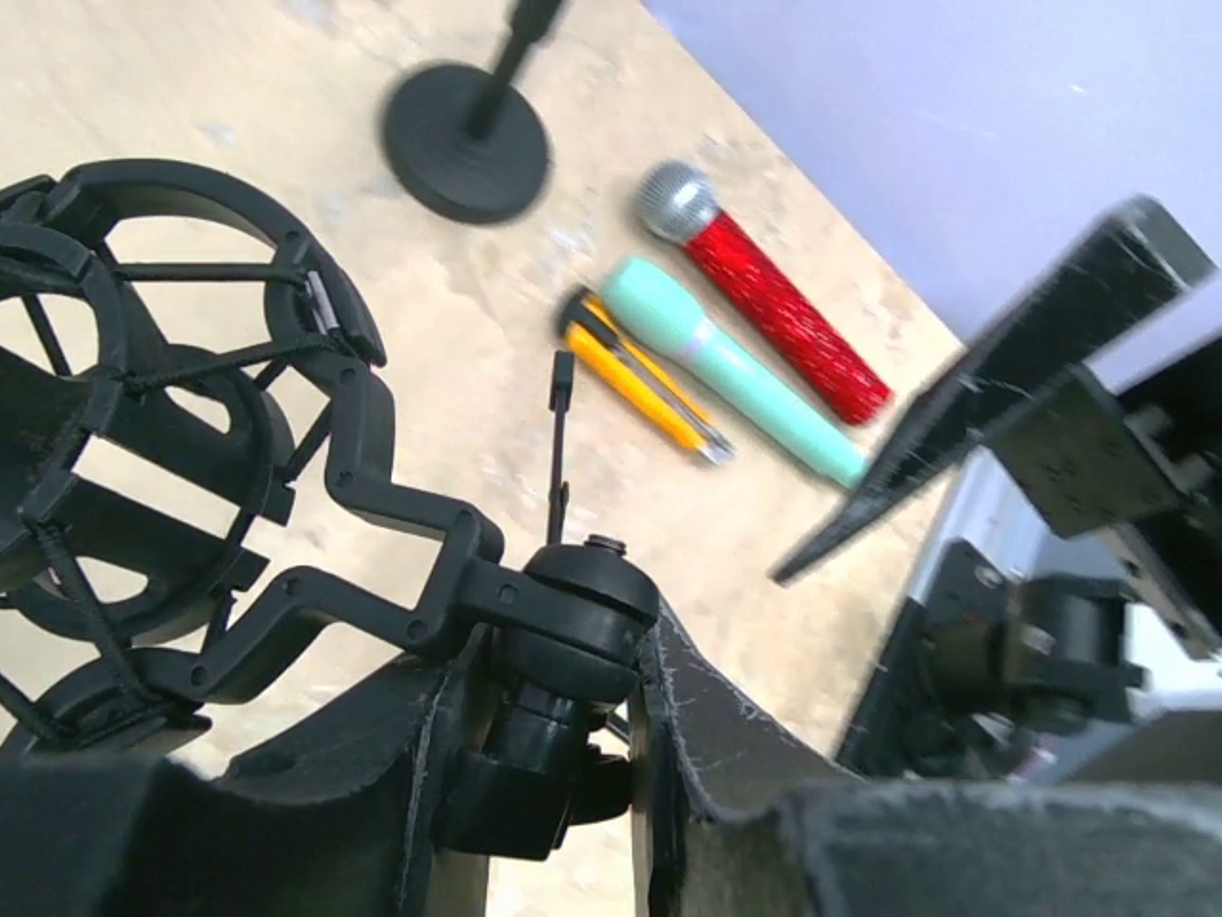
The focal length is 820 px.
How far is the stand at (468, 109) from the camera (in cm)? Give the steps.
True span ~ 9.5 cm
Opposite edges: (387, 103), (536, 114)
Span in the image = sqrt((536 - 387)**2 + (114 - 103)**2) = 149 px
Distance = focal length * true span / span in the image = 820 * 9.5 / 149 = 52.3 cm
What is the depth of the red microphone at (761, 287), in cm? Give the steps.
True span ~ 22.8 cm
Opposite edges: (649, 175), (881, 407)
Span in the image = sqrt((881 - 649)**2 + (407 - 175)**2) = 328 px
Distance = focal length * true span / span in the image = 820 * 22.8 / 328 = 57.0 cm
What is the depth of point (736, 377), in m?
0.536
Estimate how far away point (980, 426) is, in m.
0.194
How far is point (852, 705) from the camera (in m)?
0.547
